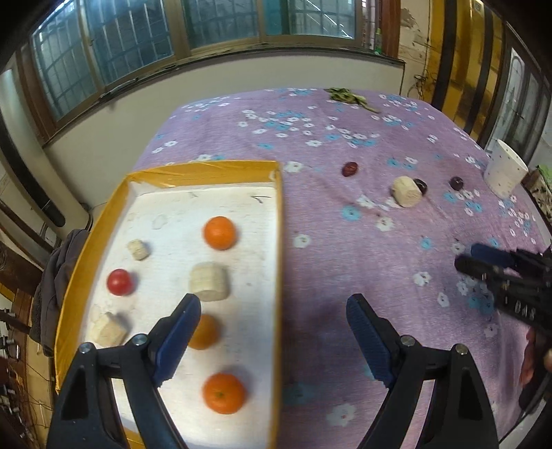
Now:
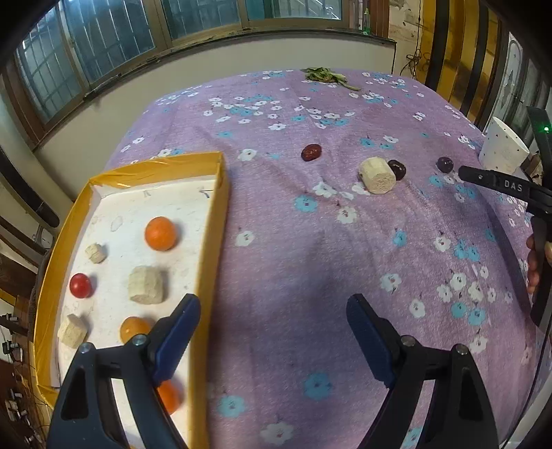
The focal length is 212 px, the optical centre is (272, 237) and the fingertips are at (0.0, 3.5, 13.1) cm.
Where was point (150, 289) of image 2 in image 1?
[218, 285]
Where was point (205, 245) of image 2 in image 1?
[280, 244]
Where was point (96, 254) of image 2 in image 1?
[140, 250]
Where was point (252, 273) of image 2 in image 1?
[312, 271]
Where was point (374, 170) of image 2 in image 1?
[406, 187]
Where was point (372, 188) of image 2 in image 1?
[403, 202]
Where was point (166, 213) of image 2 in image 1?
[222, 214]
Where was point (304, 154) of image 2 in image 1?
[344, 170]
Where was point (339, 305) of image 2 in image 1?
[386, 297]
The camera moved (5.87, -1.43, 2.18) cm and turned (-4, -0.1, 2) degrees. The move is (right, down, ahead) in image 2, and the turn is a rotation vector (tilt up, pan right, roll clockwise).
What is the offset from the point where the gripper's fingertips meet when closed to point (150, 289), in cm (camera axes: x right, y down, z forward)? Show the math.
Same point in image 1: (218, 285)
Lens distortion: too large to triangulate
Estimated depth ≈ 15.6 cm
Right of the camera ≈ -10.4 cm
Down from the camera ≈ 4.4 cm
Offset = (right, down, depth) - fingertips = (-10.4, 4.4, 15.6) - (0.0, 3.5, 13.1) = (-10.4, 0.9, 2.5) cm
Between the fingers? no
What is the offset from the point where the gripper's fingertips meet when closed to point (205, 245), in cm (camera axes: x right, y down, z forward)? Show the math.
Same point in image 1: (280, 244)
Lens distortion: small
Corrected for the turn = (280, 244) rotated by (4, 0.1, -2) degrees = (280, 229)
Disparity in x = 280 - 205 = 75 px
Pixels from centre = 280 - 272 = 8 px
Depth = (focal length × move right - pixels from centre × move ahead) / disparity = (212 × 5.87 - 8 × 2.18) / 75 = (1244.44 - 17.44) / 75 = 1227 / 75 = 16.4 cm
Right of the camera ≈ -5.3 cm
Down from the camera ≈ 0.6 cm
Offset = (right, down, depth) - fingertips = (-5.3, 0.6, 16.4) - (0.0, 3.5, 13.1) = (-5.3, -2.9, 3.3) cm
Between the fingers? no
